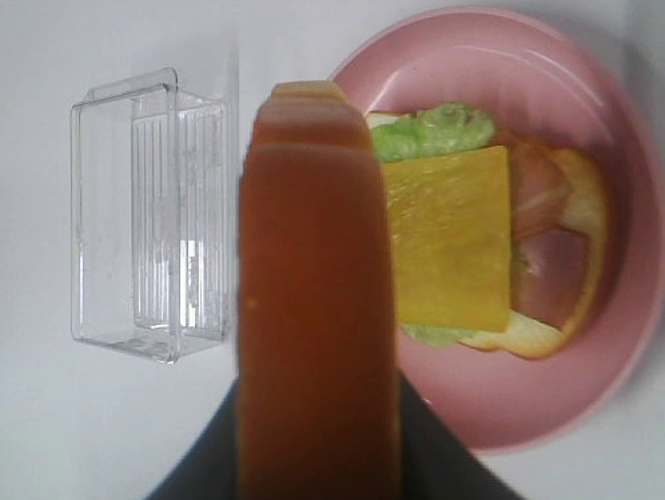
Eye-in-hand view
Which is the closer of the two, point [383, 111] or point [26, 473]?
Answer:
point [383, 111]
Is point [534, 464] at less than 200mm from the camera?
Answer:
No.
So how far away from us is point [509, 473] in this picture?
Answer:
Approximately 335mm.
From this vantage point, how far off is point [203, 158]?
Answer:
It's about 493mm away.
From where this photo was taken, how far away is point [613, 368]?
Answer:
Looks like 280mm.
